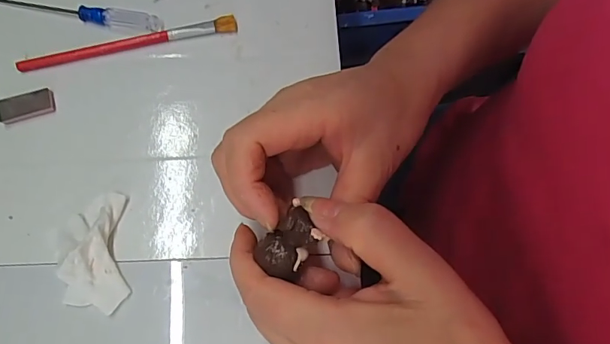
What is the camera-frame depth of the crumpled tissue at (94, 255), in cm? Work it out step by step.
Opposite edges: (102, 195), (106, 315)
True size across the line of sight ≈ 7.0 cm
Apparent size = √((106 - 102)² + (315 - 195)²) = 120 px
Focal length ≈ 440 px
Distance from the camera = focal length · true size / apparent size = 440 · 7.0 / 120 = 25.7 cm
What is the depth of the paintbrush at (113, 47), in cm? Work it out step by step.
Opposite edges: (16, 66), (236, 22)
True size across the line of sight ≈ 14.7 cm
Apparent size = √((236 - 16)² + (66 - 22)²) = 224 px
Distance from the camera = focal length · true size / apparent size = 440 · 14.7 / 224 = 28.9 cm
